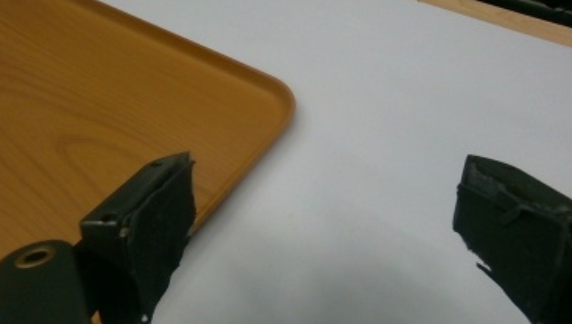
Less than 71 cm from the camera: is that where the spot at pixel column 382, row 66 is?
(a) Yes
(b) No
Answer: a
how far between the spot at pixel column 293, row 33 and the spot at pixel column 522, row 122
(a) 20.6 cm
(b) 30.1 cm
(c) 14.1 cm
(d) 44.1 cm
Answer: a
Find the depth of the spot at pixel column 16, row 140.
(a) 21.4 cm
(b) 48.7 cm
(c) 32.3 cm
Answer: a
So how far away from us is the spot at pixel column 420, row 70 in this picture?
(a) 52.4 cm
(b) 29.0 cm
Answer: b
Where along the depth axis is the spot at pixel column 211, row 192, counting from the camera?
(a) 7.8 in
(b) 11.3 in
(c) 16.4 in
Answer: a
